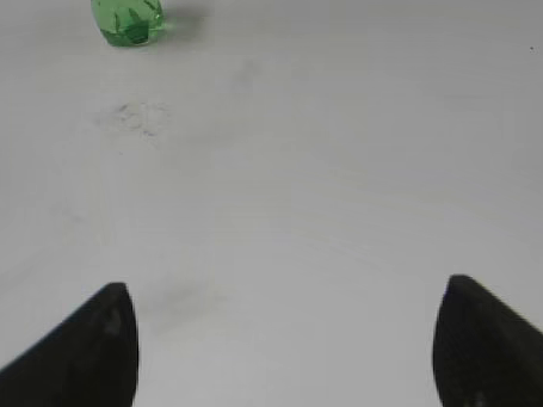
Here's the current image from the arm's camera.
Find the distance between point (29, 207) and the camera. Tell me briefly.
Approximately 17.4 inches.
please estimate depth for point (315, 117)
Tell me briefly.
18.5 inches from the camera.
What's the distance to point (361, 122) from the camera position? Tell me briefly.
18.2 inches from the camera.
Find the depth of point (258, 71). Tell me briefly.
Approximately 20.0 inches.
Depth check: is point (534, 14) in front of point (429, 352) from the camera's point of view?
no
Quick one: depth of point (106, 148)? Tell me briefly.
Around 18.5 inches.
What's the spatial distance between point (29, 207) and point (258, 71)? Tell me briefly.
8.5 inches
